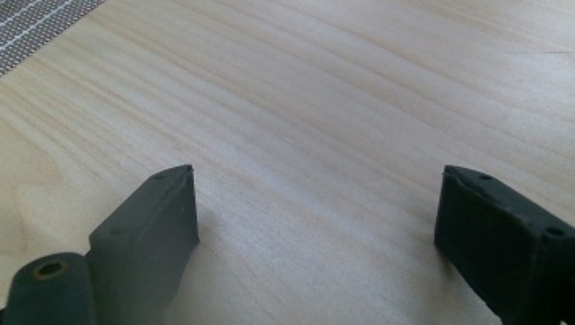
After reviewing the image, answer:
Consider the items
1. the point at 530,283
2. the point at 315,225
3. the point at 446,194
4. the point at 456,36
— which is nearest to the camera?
the point at 530,283

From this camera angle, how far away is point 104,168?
115 millimetres

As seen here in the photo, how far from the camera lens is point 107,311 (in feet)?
0.205

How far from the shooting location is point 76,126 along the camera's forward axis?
124 mm

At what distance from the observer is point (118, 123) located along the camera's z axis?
4.89 inches

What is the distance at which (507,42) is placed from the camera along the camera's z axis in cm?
14.6

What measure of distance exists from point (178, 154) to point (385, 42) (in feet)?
0.309

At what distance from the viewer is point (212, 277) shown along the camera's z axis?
98 mm

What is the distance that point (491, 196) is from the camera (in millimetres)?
74

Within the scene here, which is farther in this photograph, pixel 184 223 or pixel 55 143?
pixel 55 143

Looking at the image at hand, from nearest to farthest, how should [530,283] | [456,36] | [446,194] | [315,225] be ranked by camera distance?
[530,283]
[446,194]
[315,225]
[456,36]

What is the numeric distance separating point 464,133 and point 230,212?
85mm

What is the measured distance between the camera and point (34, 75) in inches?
5.35

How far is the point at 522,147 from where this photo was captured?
0.120 m

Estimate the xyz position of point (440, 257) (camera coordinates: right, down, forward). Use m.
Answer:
(0.044, 0.028, 0.101)

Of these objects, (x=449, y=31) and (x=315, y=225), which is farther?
(x=449, y=31)

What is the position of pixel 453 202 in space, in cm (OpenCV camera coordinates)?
(3.9, 1.0, 8.3)

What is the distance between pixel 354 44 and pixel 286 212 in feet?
0.260

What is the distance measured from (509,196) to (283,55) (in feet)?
0.318

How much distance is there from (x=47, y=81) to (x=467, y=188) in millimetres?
149

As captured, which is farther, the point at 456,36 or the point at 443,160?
the point at 456,36

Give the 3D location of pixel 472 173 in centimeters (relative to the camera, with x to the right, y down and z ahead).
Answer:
(4.4, 0.3, 8.4)

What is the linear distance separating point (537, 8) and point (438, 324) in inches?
5.82
